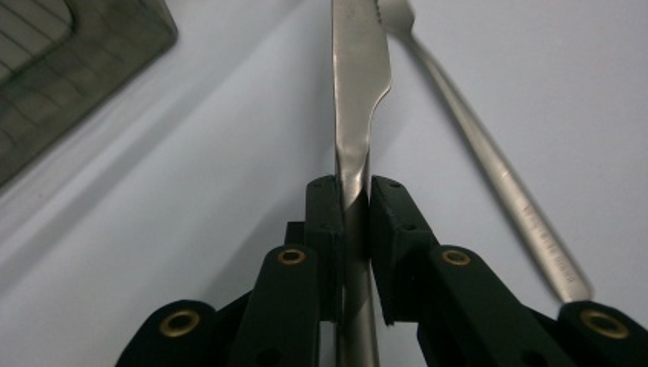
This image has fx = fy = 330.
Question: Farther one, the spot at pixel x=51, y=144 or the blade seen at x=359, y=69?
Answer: spot at pixel x=51, y=144

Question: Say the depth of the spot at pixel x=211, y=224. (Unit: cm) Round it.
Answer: 13

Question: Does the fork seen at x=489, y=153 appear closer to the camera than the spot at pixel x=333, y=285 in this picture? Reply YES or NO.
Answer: NO

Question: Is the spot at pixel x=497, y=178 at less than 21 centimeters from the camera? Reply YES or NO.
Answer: YES

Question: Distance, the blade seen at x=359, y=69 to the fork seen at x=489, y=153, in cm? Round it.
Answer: 7

